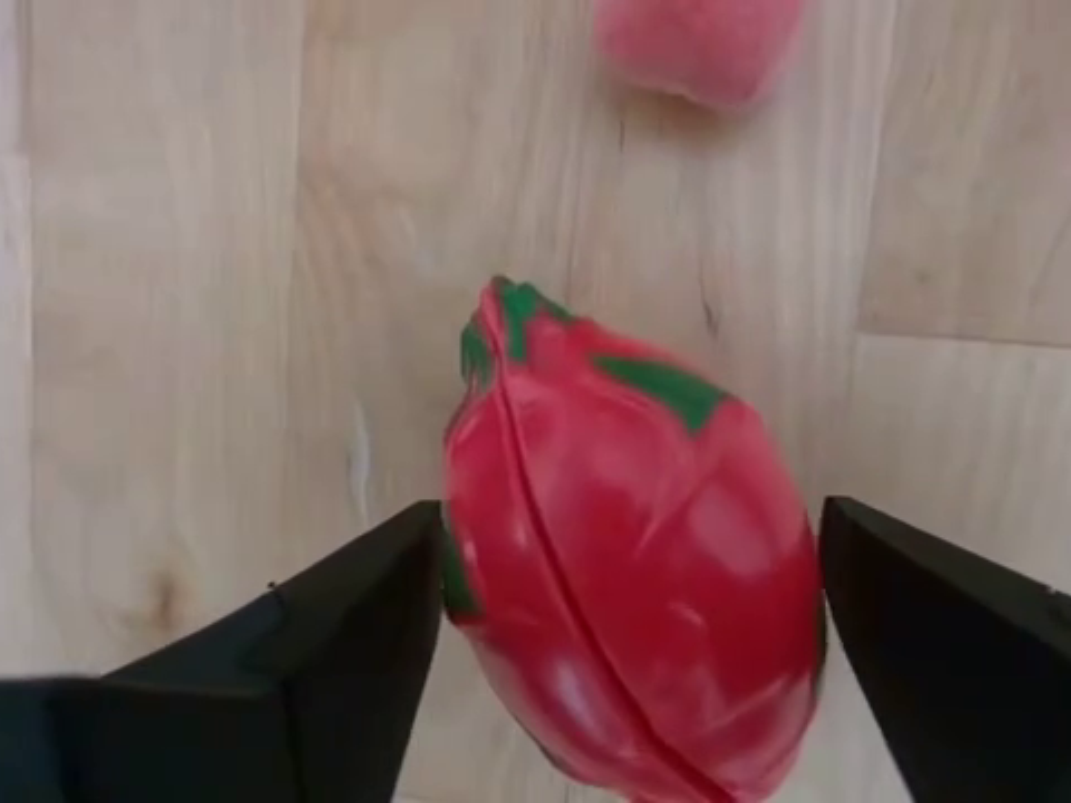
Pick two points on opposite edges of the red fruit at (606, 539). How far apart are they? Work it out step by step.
Physical size ≈ 4.3 cm
Edges: (451, 539), (813, 539)
Size in the image = 813 − 451 = 362 px
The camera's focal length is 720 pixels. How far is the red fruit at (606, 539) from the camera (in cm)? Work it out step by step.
Distance from the camera = focal length × physical size / size in the image = 720 × 4.3 / 362 = 8.6 cm
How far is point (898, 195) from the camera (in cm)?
11.4
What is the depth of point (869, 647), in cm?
9.0
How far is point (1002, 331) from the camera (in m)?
0.114
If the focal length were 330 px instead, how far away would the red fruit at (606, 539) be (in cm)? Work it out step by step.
Distance from the camera = focal length × physical size / size in the image = 330 × 4.3 / 362 = 3.9 cm
